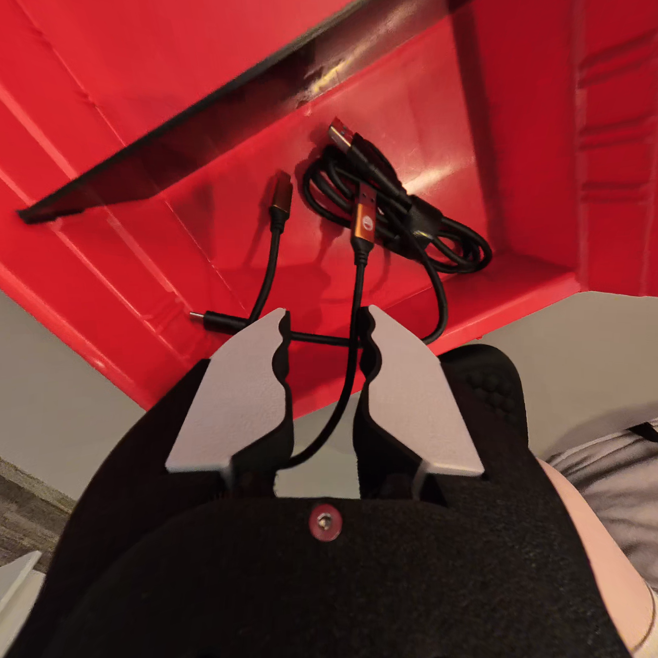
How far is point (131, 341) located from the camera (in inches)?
3.97

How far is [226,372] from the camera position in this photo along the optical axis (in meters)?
0.088

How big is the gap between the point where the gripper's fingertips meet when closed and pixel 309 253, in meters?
0.056

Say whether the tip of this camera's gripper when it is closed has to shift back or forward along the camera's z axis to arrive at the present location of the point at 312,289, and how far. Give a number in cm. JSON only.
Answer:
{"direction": "forward", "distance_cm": 4.8}

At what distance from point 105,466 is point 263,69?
99 mm

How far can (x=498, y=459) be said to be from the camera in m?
0.064

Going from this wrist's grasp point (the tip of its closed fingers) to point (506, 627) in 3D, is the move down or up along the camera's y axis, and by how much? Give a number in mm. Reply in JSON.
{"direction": "down", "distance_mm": 50}

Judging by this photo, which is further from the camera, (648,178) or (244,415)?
(648,178)

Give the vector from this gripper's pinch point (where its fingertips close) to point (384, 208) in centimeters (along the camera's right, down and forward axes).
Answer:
(3.2, -5.9, 1.1)

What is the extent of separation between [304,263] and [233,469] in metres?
0.142

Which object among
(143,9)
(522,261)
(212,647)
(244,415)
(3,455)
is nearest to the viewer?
(212,647)

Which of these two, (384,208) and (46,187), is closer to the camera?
(46,187)

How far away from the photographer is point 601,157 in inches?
4.71

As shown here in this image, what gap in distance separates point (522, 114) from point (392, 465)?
0.181 meters

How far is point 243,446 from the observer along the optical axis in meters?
0.065

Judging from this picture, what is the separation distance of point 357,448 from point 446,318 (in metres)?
0.086

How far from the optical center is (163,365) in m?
0.110

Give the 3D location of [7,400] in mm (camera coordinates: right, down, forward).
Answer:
(-245, 55, 211)

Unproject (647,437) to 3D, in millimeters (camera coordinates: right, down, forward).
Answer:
(395, 134, 342)

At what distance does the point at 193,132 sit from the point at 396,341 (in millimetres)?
95

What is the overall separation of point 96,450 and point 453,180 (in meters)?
0.351

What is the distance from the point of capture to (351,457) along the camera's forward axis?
28.2 centimetres

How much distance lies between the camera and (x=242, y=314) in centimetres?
19.1

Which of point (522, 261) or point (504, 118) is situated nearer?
point (504, 118)

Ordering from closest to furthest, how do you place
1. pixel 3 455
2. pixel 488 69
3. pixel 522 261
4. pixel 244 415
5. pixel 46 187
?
1. pixel 244 415
2. pixel 46 187
3. pixel 488 69
4. pixel 522 261
5. pixel 3 455

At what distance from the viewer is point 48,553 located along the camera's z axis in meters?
1.519

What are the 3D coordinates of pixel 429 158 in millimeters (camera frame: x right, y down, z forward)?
(59, -100, 162)
